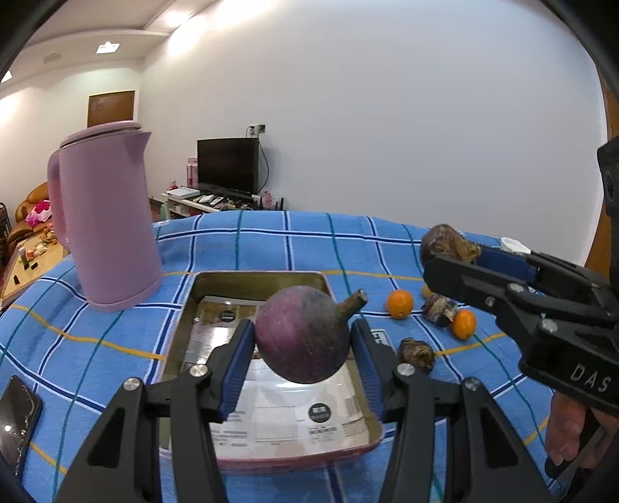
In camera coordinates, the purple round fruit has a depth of 0.098 meters.
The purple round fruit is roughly 0.045 meters across.
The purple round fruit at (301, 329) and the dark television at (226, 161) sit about 1.939 meters from each other.
